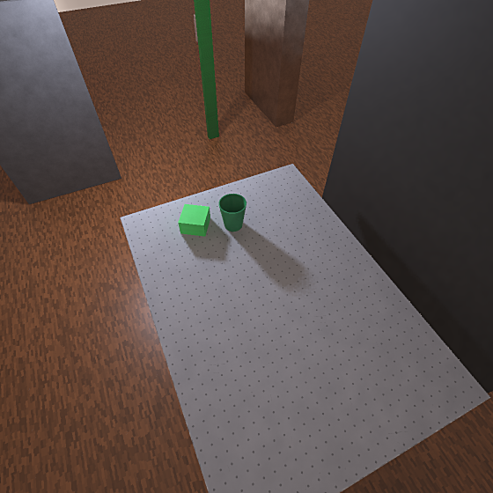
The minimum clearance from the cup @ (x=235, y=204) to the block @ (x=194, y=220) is 4.2 cm.
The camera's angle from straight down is 37°.
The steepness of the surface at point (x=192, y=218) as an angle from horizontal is 0°.
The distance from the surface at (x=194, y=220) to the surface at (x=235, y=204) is 13.4 cm.
